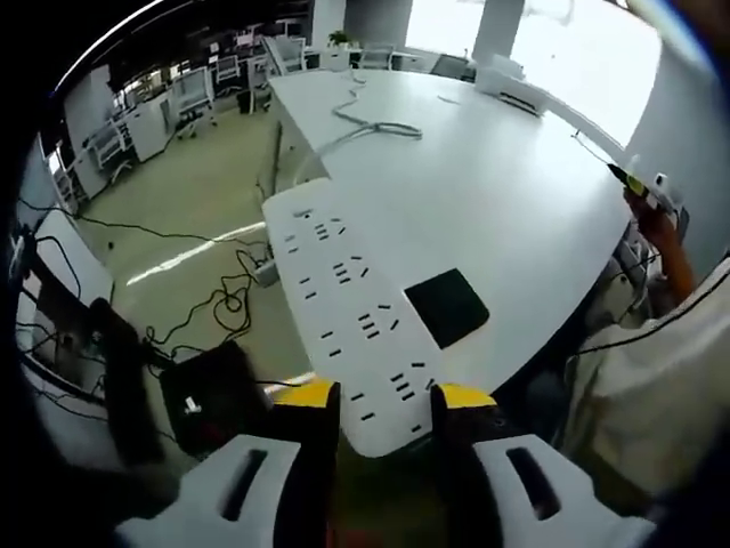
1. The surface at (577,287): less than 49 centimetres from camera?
Yes
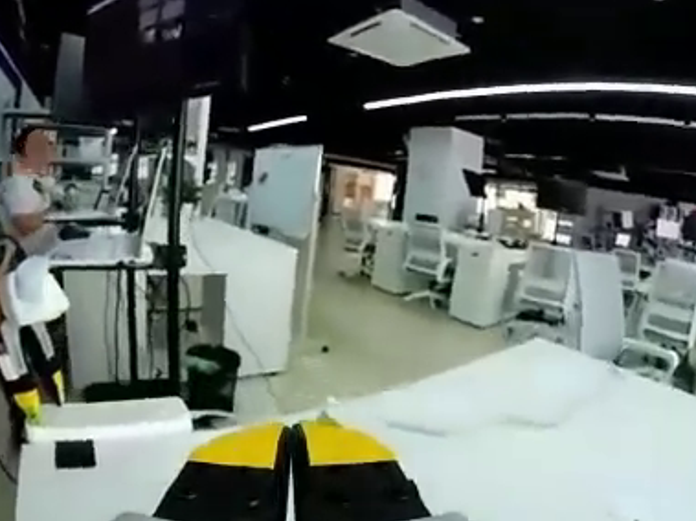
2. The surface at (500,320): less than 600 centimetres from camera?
Yes
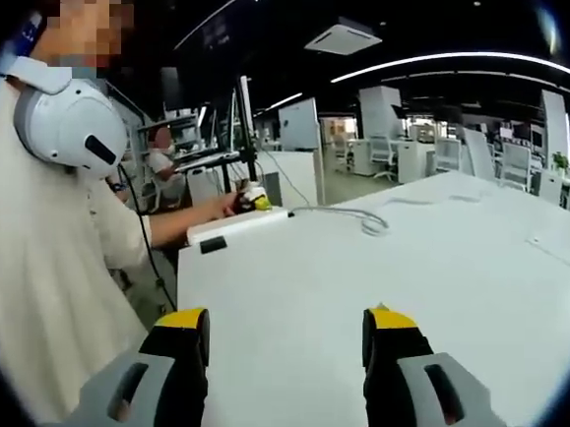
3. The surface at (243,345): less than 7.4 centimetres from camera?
No
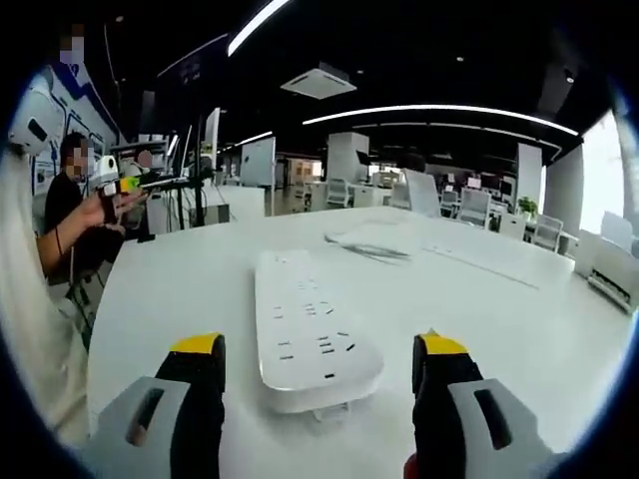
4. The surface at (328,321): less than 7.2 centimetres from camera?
No
